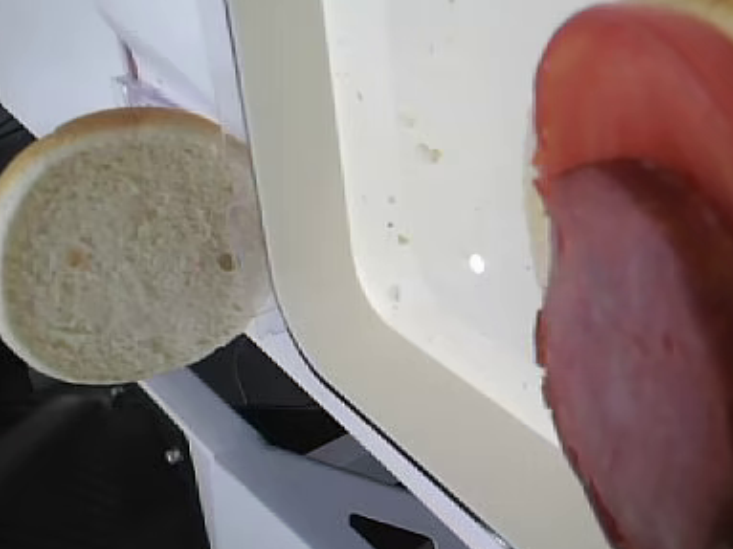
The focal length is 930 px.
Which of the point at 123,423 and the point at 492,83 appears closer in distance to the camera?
the point at 492,83

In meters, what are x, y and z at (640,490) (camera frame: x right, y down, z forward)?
(0.036, 0.029, 0.124)

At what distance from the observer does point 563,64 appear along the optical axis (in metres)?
0.147

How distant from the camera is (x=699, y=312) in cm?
10.9

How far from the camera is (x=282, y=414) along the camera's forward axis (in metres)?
0.441

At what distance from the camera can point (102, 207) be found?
285 millimetres

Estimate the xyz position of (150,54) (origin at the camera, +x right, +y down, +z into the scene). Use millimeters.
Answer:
(-87, -89, 380)

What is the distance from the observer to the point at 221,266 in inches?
12.31

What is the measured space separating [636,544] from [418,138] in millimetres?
128

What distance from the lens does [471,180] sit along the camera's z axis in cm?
21.7

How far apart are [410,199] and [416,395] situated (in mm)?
54

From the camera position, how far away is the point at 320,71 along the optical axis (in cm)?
25.9

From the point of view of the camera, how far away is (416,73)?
0.731ft

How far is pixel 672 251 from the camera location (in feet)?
0.366

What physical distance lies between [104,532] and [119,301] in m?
0.188

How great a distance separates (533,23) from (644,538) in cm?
10.0

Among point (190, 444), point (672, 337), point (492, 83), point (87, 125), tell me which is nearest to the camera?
point (672, 337)

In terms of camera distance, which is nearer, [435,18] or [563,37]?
[563,37]

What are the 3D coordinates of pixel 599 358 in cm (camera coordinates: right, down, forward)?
(3.2, 1.2, 12.8)

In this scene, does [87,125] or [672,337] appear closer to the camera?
[672,337]

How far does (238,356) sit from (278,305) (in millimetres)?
161

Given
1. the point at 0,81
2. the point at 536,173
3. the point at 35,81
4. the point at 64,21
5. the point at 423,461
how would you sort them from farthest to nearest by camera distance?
the point at 0,81, the point at 35,81, the point at 64,21, the point at 423,461, the point at 536,173

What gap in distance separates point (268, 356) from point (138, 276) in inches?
4.86
